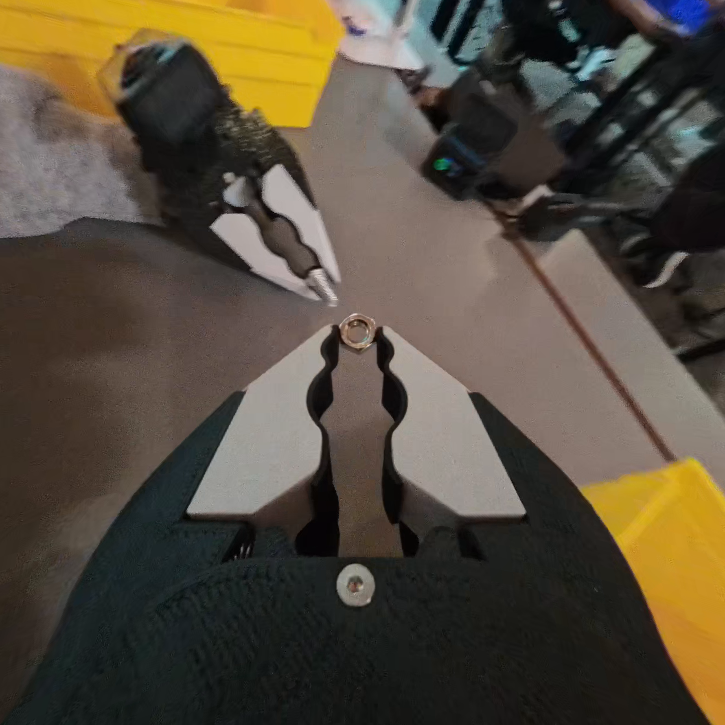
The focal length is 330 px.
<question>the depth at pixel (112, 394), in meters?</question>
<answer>Approx. 0.218 meters.</answer>
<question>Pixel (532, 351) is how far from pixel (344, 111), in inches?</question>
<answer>Approx. 15.8 inches.</answer>
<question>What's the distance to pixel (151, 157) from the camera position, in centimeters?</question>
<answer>Approx. 20.2 centimeters.</answer>
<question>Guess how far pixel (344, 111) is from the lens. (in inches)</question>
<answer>Approx. 17.3 inches.</answer>
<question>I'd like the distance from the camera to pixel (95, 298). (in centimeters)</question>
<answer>Approx. 23.7 centimeters.</answer>
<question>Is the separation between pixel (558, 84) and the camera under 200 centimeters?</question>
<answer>No.</answer>
